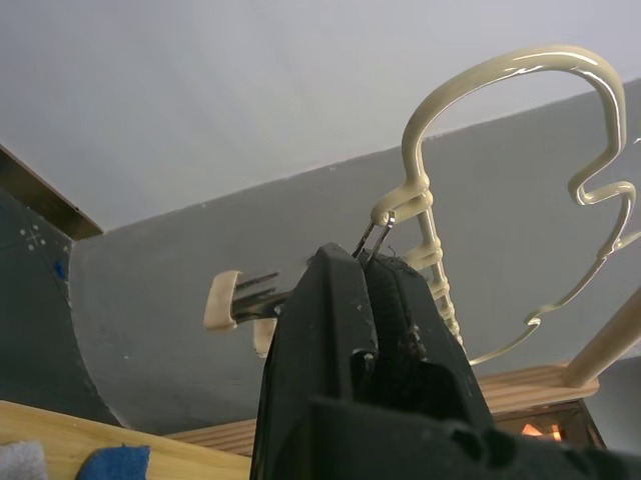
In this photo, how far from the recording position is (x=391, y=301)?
7.6 centimetres

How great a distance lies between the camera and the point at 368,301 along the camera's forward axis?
0.07 meters

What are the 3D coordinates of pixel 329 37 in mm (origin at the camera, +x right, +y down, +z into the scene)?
(19, -338, 660)

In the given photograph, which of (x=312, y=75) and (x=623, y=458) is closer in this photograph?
(x=623, y=458)

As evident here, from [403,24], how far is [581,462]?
0.74 metres

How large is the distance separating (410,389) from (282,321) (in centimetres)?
2.6

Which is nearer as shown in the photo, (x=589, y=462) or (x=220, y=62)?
(x=589, y=462)

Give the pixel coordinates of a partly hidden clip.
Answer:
[373,238]

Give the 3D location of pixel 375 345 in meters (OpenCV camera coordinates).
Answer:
(0.009, 0.018, 0.065)

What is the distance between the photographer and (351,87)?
2.436 feet

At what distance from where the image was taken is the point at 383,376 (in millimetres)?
68

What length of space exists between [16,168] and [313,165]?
59.5 centimetres

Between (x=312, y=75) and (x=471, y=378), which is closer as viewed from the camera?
(x=471, y=378)

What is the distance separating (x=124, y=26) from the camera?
0.59m

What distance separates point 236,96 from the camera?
2.362 feet

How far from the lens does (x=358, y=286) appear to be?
0.07 meters

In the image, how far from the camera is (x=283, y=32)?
0.64m

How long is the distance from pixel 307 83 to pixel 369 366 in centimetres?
72.7
